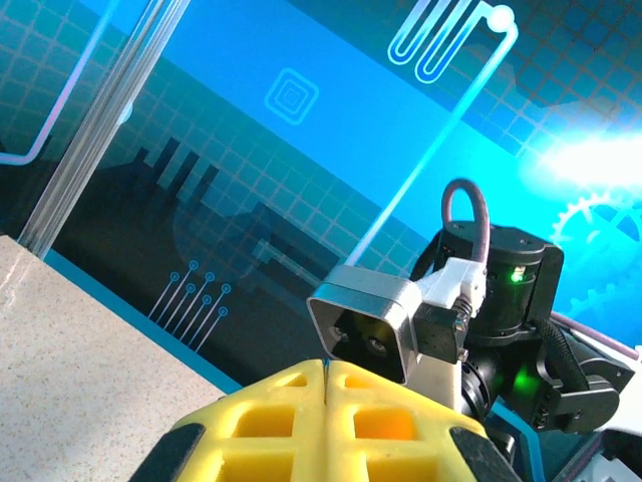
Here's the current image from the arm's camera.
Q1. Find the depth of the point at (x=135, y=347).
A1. approximately 62.4cm

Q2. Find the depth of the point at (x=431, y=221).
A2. approximately 65.8cm

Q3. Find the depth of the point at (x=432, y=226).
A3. approximately 65.9cm

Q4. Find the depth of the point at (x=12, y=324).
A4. approximately 51.6cm

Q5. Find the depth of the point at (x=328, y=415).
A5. approximately 6.7cm

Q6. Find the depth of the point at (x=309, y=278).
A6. approximately 69.1cm

